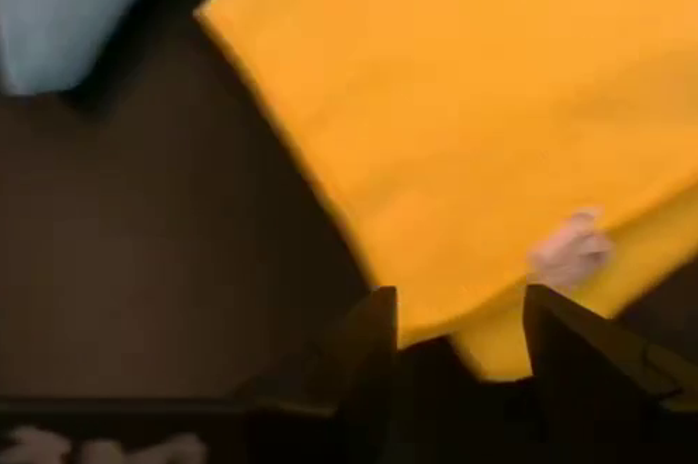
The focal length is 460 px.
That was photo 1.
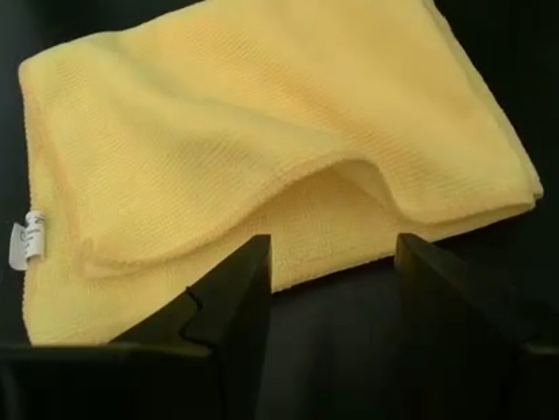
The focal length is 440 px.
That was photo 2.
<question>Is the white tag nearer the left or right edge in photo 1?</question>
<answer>right</answer>
